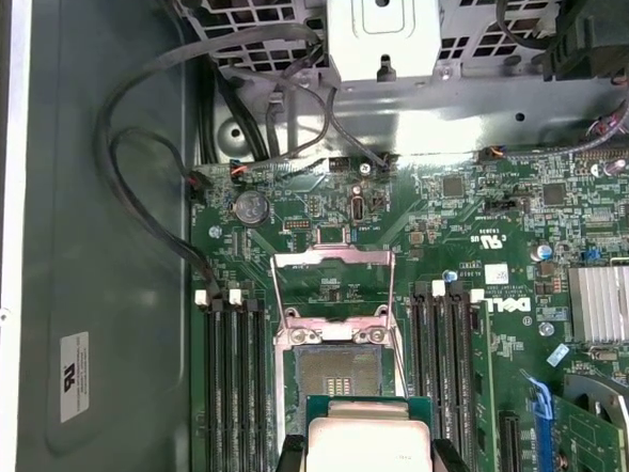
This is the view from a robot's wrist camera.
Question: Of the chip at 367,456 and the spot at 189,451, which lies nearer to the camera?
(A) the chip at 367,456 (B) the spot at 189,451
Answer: (A) the chip at 367,456

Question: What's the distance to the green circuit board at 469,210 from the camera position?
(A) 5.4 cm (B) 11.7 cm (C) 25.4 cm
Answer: (C) 25.4 cm

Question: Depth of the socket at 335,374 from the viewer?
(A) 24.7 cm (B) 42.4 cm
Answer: (A) 24.7 cm

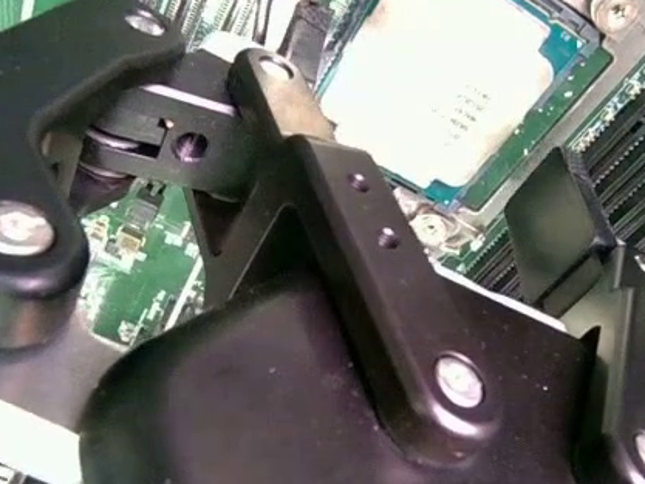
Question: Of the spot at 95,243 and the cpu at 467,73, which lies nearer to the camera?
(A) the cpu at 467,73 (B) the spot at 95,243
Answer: (A) the cpu at 467,73

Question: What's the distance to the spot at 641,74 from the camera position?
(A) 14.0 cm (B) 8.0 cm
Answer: (A) 14.0 cm

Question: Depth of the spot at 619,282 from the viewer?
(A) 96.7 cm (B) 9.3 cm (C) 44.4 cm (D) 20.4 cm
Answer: (B) 9.3 cm

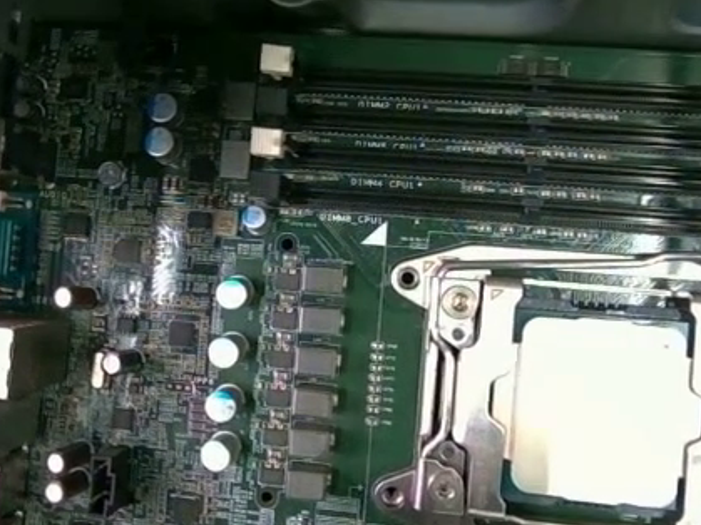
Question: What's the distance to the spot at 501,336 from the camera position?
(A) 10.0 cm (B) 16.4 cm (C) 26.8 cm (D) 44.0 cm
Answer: (B) 16.4 cm

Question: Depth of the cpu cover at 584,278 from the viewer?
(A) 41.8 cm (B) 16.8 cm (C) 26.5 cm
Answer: (B) 16.8 cm

